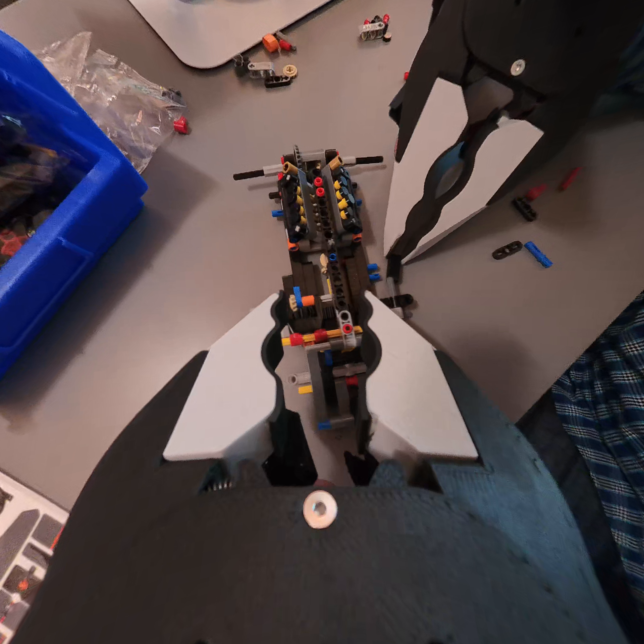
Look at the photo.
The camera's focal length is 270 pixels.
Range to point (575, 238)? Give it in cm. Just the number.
21.6
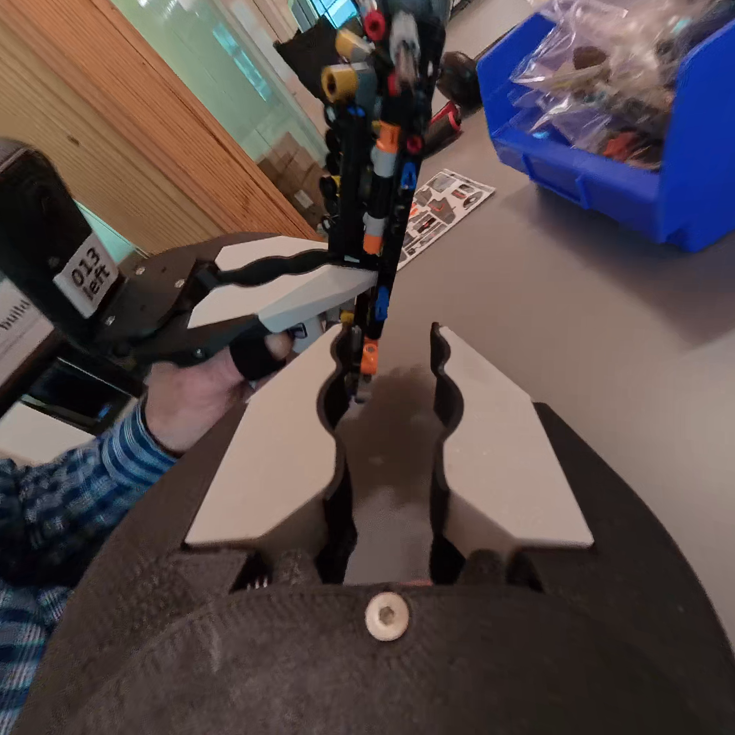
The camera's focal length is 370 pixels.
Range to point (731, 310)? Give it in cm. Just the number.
15.9
